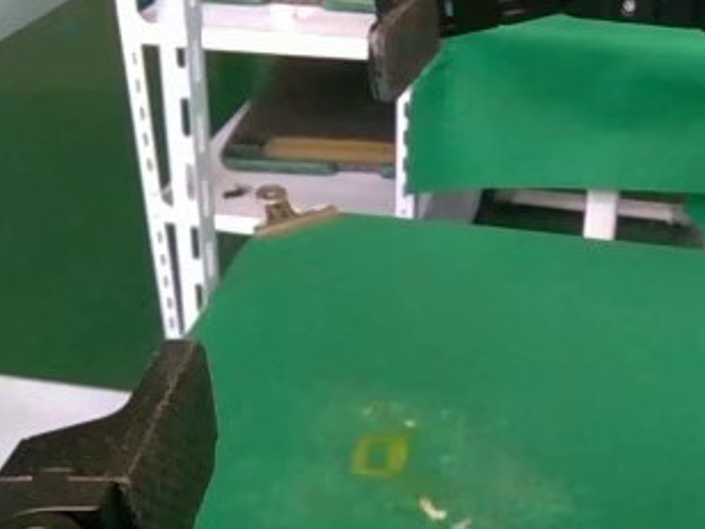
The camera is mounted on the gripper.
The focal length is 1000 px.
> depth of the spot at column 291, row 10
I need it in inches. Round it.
68 in
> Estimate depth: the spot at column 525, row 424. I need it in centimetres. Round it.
62 cm
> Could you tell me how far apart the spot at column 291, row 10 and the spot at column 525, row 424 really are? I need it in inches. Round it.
49 in
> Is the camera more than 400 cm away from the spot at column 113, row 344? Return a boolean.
False
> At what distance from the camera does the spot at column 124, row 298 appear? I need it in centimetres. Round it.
216 cm
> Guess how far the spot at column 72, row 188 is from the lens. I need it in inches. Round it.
102 in
